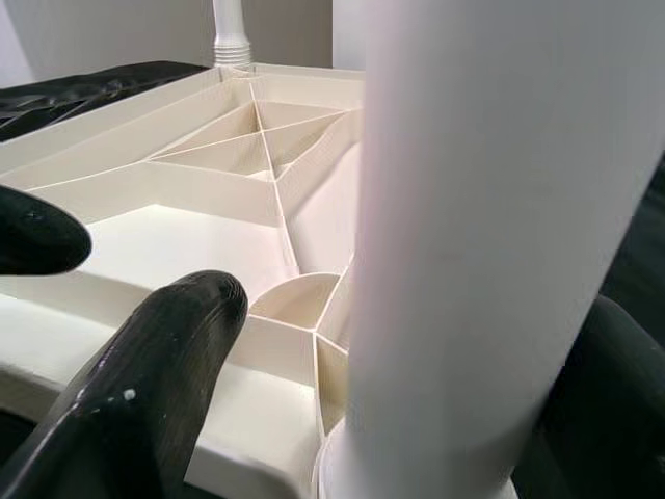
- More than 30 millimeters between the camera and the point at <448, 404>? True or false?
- true
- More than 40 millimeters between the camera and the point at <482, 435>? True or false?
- true
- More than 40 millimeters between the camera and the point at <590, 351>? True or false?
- true
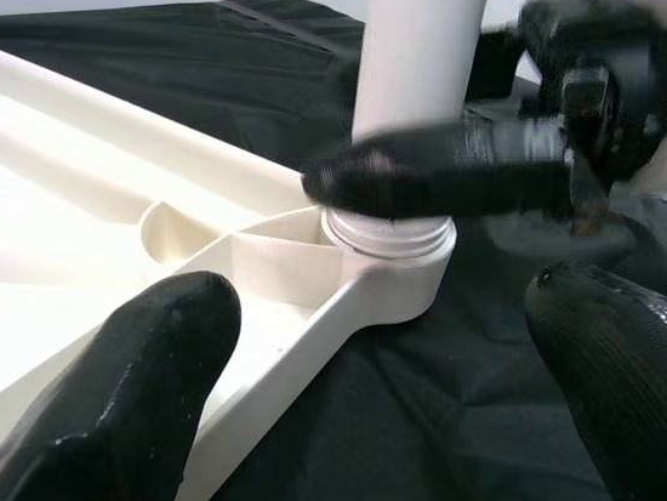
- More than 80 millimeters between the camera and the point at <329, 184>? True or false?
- true
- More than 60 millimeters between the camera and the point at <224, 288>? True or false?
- true
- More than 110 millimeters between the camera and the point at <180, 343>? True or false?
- false
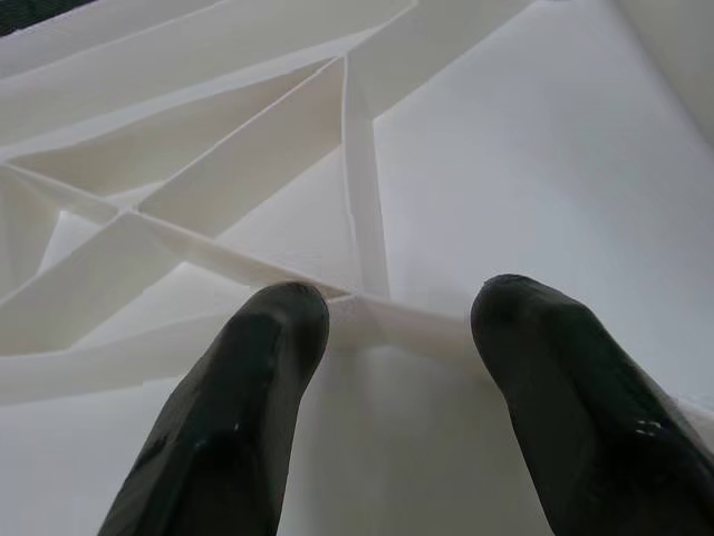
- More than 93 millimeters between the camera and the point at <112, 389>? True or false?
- true
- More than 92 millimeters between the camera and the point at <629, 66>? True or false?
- true
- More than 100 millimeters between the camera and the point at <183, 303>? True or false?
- true
